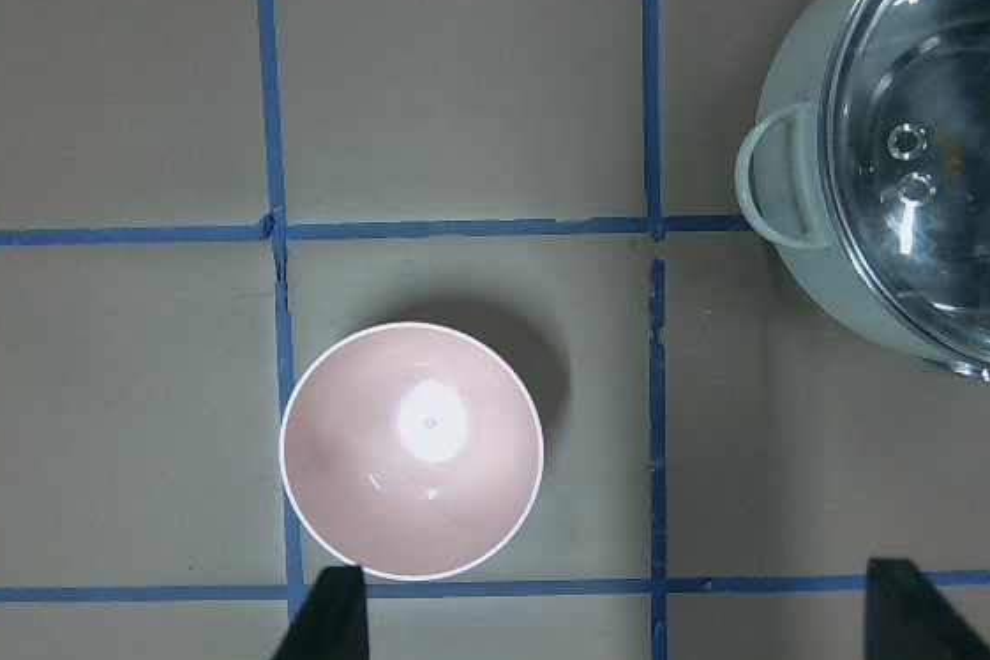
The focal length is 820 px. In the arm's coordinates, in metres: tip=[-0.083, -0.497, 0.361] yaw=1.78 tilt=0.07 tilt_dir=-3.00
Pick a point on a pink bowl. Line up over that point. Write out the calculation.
Pink bowl: at (410, 438)
Going straight down, the gripper lands at: (568, 358)
Error right in the image ≈ -0.102 m
Error up in the image ≈ -0.050 m
Image right, in the arm's axes = (cos(yaw), sin(yaw)) = (cos(1.78), sin(1.78)) = (-0.208, 0.978)
Image up, in the arm's axes = (-sin(yaw), cos(yaw)) = (-0.978, -0.208)
Move = error right × image right + error up × image up = -0.102 × (-0.208, 0.978) + (-0.050) × (-0.978, -0.208) = (0.070, -0.089) m
Goal = tip + move = (-0.083, -0.497) + (0.070, -0.089) = (-0.013, -0.586) m
Distance to move = √(0.070² + (-0.089)²) = 0.113 m
Lined up before the move (within 0.02 m)? 0.113 ≥ 0.02, so no
